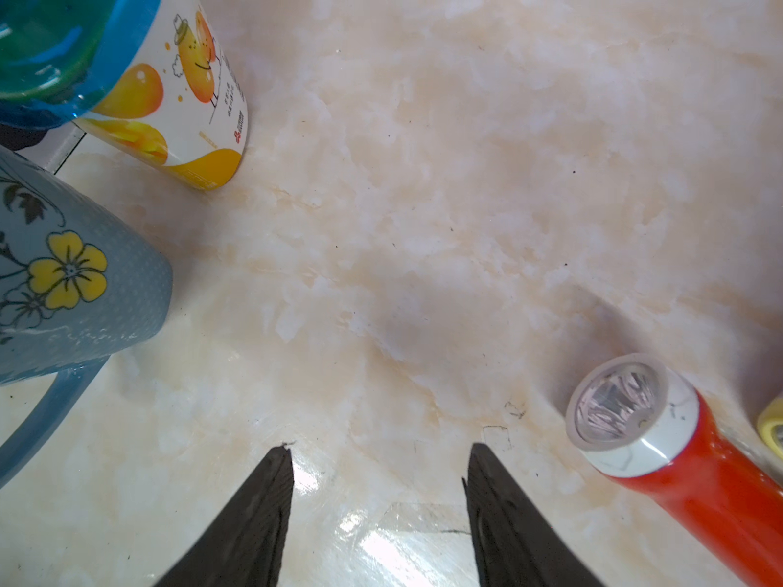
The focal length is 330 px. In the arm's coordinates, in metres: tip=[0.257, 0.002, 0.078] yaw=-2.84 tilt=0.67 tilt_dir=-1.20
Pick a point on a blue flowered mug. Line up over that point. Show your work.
Blue flowered mug: pixel (35, 286)
Spot straight below the gripper: (380, 421)
Gap right in the image ≈ -0.101 m
Gap up in the image ≈ 0.050 m
Image right, in the arm's axes = (cos(yaw), sin(yaw)) = (cos(-2.84), sin(-2.84)) = (-0.955, -0.297)
Image up, in the arm's axes = (-sin(yaw), cos(yaw)) = (0.297, -0.955)
Move = gap right * image right + gap up * image up = -0.101 * (-0.955, -0.297) + 0.050 * (0.297, -0.955) = (0.111, -0.018) m
Goal = tip + move = (0.257, 0.002) + (0.111, -0.018) = (0.368, -0.016) m
Distance to move = sqrt(0.111^2 + (-0.018)^2) = 0.112 m
Lined up already (within 0.02 m)? 0.112 >= 0.02, so no
